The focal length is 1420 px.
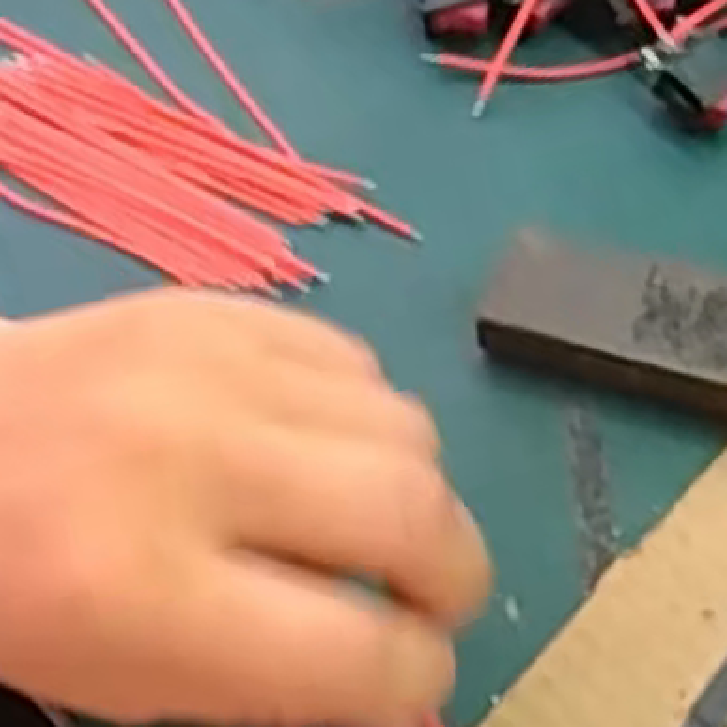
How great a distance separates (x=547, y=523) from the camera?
0.308 metres

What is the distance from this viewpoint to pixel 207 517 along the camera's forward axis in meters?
0.229

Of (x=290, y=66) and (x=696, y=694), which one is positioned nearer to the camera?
(x=696, y=694)

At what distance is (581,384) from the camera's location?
319 millimetres

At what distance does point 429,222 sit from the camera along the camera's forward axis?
1.159 feet

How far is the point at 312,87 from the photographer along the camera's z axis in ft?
1.232

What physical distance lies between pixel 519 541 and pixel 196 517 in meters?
0.100

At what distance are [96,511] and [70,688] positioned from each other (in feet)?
0.168

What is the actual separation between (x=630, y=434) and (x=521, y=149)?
8.4 cm

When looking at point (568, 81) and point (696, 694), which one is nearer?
point (696, 694)

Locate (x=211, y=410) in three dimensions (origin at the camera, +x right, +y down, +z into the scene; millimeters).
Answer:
(-25, 8, 240)

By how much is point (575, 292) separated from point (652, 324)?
19mm

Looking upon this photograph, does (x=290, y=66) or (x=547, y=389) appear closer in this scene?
(x=547, y=389)

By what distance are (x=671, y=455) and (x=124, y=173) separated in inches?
6.02

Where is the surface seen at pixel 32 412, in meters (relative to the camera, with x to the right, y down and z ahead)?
(-0.055, 0.009, 0.248)

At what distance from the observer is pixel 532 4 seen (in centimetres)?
36.5

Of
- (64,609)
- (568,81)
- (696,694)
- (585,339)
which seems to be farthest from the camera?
(568,81)

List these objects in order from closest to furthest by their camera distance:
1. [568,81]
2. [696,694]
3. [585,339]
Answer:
[696,694] → [585,339] → [568,81]

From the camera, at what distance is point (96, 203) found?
36.4 cm

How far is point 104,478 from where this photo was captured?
0.232 metres

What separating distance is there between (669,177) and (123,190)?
0.443ft

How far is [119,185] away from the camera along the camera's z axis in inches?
14.34

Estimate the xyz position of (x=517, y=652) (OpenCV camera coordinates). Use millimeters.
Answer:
(32, 61, 295)
